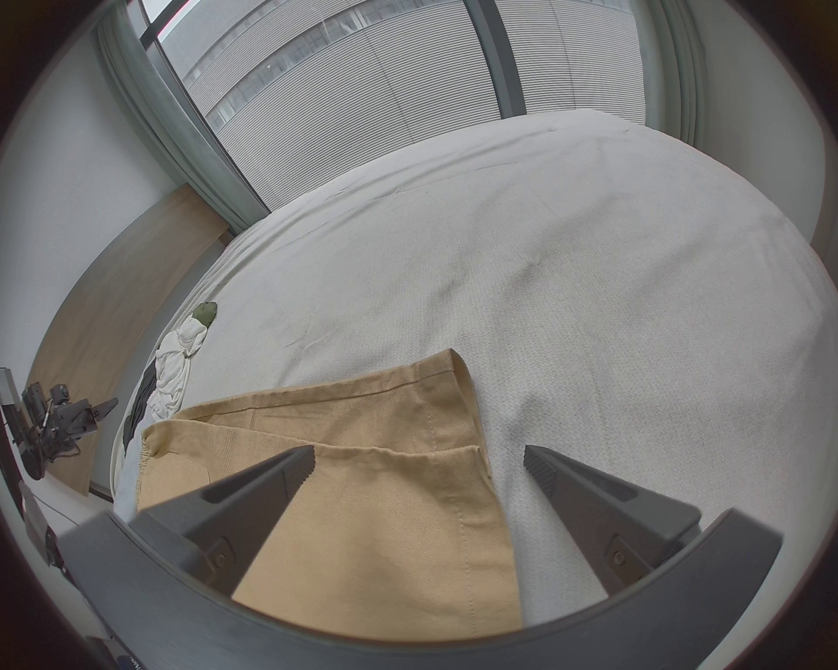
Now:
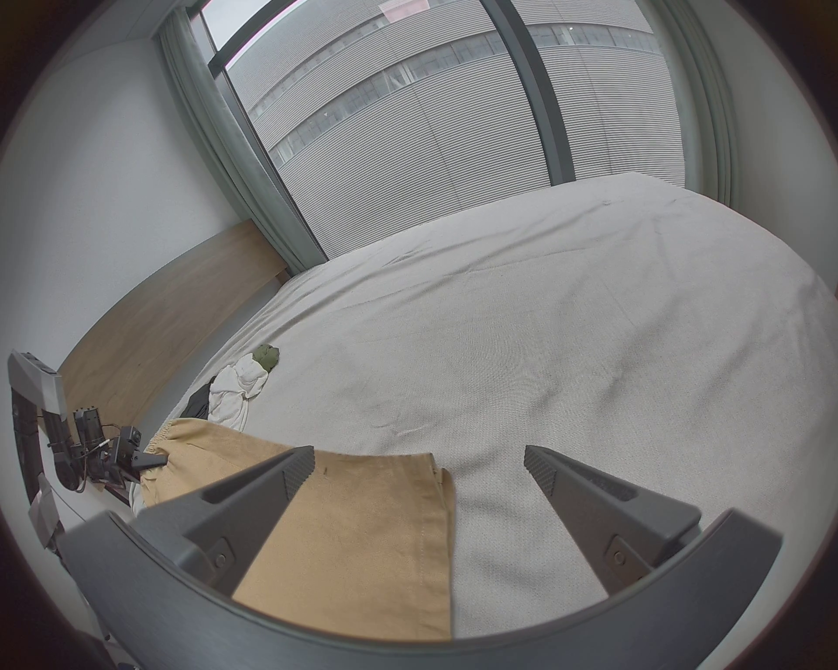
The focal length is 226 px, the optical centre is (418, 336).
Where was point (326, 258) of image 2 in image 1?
[269, 212]
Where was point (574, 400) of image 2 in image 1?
[480, 287]
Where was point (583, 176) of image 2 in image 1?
[535, 113]
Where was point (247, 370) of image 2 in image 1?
[186, 328]
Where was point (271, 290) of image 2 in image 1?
[215, 253]
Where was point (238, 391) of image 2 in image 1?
[179, 350]
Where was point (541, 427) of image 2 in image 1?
[440, 315]
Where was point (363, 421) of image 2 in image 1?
[277, 344]
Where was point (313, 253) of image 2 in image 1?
[255, 209]
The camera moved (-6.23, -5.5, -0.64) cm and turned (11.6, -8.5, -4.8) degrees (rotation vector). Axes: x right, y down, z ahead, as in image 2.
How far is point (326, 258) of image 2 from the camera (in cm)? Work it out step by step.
In image 1: (269, 212)
Lens distortion: too large to triangulate
Depth ≈ 127.8 cm
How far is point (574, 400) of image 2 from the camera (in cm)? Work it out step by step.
In image 1: (480, 287)
Lens distortion: too large to triangulate
Depth ≈ 17.0 cm
